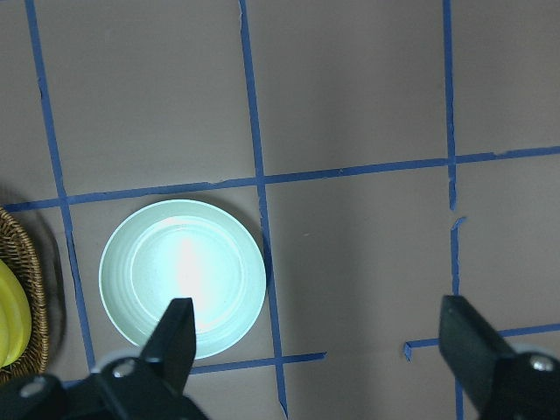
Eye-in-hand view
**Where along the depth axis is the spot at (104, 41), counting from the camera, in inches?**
About 18.3 inches

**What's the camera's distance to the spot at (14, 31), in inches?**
About 18.0 inches

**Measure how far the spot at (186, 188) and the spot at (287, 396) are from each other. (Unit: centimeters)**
About 30.2 centimeters

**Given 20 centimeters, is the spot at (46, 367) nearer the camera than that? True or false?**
False

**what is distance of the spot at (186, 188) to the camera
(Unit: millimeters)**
About 494 millimeters

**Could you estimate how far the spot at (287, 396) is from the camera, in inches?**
About 21.3 inches

